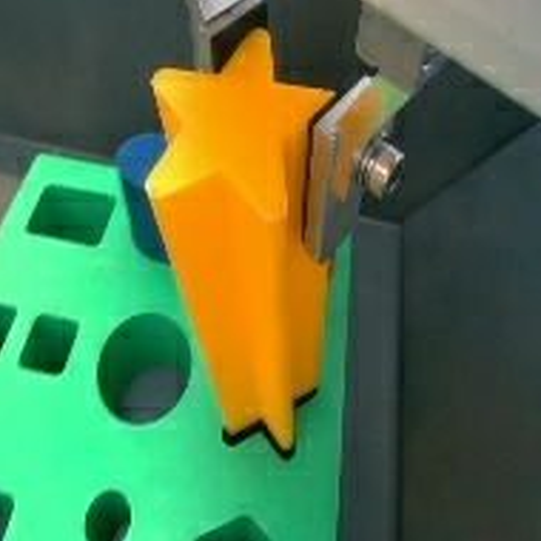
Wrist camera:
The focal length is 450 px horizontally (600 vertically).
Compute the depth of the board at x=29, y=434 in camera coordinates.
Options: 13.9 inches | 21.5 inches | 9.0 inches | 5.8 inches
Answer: 9.0 inches
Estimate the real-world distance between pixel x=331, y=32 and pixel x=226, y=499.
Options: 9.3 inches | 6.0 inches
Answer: 9.3 inches
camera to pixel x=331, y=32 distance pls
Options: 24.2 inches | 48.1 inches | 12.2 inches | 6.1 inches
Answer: 12.2 inches
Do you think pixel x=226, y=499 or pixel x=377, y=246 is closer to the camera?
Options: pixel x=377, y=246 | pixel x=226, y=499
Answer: pixel x=226, y=499
